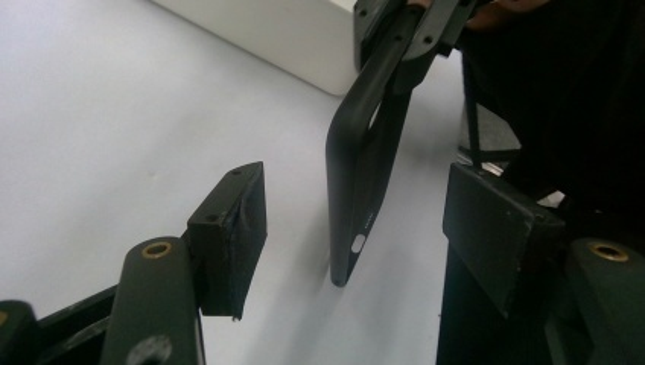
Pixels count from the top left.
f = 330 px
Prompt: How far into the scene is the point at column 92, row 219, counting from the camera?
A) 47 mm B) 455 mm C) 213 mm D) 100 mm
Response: C

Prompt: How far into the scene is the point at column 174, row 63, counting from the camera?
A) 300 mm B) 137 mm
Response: A

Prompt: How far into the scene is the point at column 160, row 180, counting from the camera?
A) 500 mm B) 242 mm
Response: B

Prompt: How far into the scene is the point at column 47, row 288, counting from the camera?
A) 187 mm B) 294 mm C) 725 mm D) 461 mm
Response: A

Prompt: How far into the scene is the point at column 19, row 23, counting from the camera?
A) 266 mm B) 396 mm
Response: A

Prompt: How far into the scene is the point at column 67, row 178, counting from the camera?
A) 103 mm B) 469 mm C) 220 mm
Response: C

